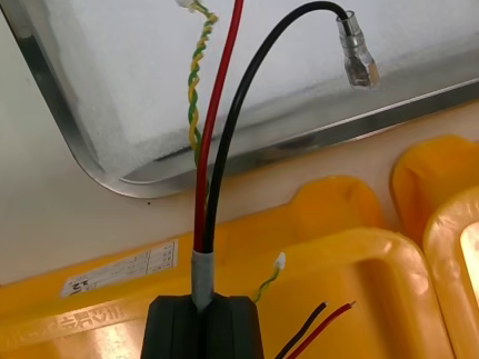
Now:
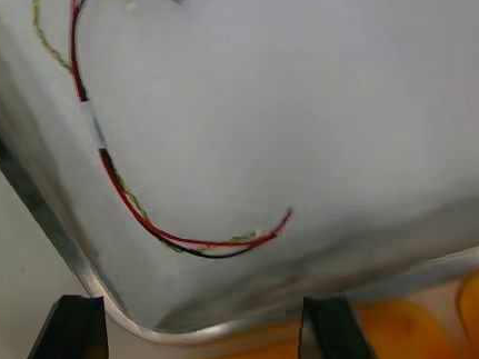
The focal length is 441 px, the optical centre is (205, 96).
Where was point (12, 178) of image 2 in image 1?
[6, 17]
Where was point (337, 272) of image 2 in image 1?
[293, 129]
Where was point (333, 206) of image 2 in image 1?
[294, 75]
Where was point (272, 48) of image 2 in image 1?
out of view
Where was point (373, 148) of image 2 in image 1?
[333, 21]
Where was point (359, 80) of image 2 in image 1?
out of view
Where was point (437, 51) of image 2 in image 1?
out of view
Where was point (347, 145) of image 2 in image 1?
[310, 17]
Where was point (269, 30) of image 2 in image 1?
out of view
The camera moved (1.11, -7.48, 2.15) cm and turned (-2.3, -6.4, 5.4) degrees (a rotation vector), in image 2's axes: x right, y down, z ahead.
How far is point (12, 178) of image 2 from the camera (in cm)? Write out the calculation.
In image 1: (6, 17)
Lens distortion: small
Without the rotation = (6, 17) rotated by (2.3, 6.4, -5.4) degrees = (54, 19)
Disparity in y = 19 - 178 = -159 px
Pixels from centre = 19 - 96 = -77 px
Depth = (focal length × move down - pixels from centre × move ahead) / disparity = (441 × (-7.48) - (-77) × 2.15) / (-159) = (-3298.68 - (-165.55)) / (-159) = -3133.13 / (-159) = 19.7 cm
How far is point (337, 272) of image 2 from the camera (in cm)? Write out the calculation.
In image 1: (293, 129)
Lens distortion: small
Without the rotation = (293, 129) rotated by (2.3, 6.4, -5.4) degrees = (347, 101)
Disparity in y = 101 - 272 = -171 px
Pixels from centre = 101 - 96 = 5 px
Depth = (focal length × move down - pixels from centre × move ahead) / disparity = (441 × (-7.48) - 5 × 2.15) / (-171) = (-3298.68 - 10.75) / (-171) = -3309.43 / (-171) = 19.4 cm
